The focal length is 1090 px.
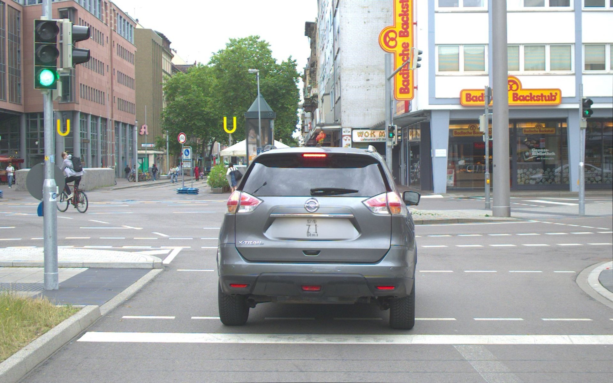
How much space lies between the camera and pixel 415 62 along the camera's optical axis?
2006 inches

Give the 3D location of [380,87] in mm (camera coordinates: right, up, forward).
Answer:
(4402, 5731, 63052)

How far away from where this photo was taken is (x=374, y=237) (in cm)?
915

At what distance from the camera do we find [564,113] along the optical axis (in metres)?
49.3

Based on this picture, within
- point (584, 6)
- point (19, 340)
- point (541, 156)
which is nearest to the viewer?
point (19, 340)

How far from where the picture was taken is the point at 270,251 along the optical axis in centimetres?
913

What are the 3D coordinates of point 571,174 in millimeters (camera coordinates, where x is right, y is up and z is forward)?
(12694, 638, 52119)

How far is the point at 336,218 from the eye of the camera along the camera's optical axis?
911cm

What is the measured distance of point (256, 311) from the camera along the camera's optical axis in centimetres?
999

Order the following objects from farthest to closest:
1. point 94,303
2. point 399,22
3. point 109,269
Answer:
point 399,22 → point 109,269 → point 94,303

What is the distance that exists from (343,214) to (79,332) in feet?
8.20

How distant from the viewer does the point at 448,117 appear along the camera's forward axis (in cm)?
4901

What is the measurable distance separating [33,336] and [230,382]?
199 cm

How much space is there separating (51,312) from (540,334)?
4488 millimetres

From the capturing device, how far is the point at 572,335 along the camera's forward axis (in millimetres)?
10097

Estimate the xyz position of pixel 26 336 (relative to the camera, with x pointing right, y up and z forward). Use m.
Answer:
(-2.24, -1.19, 8.79)

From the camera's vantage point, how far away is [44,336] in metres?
9.05

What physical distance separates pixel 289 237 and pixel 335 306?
2.51 feet

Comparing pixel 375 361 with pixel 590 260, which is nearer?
pixel 375 361

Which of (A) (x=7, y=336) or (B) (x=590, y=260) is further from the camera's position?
(B) (x=590, y=260)

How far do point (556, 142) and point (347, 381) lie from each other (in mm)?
48479

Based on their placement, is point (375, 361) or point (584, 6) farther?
point (584, 6)

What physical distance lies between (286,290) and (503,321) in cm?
280
